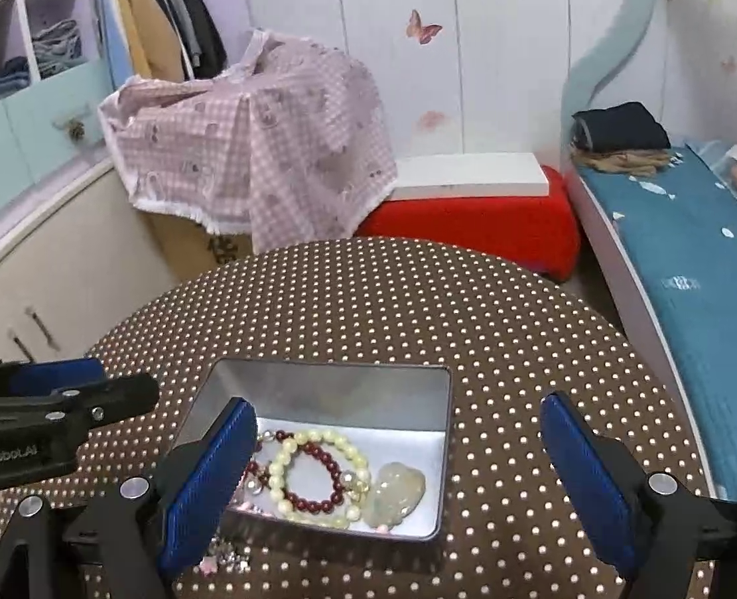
1. Determine whether point column 659, row 318 is positioned farther from the camera than point column 556, row 288.
Yes
2. Estimate how far from the lens point column 232, row 83 is. (in inches) Leave out the unit.
43.2
3. What's the distance from my viewpoint to point column 414, row 282? (in inches) Leave out the unit.
14.9
4. How far does point column 556, row 288 sit from point column 564, row 285? (in inches) Leave out the unit.
46.7
5. Please tell me the depth of point column 292, row 158 as seen from the camera. (in inches) Leave out the unit.
35.6
6. closer one? point column 278, row 395 / point column 564, row 285
point column 278, row 395
7. If you stretched a string from point column 414, row 282 straight to point column 232, row 83, how long would it be? (in inches) Leave out the unit.
42.3
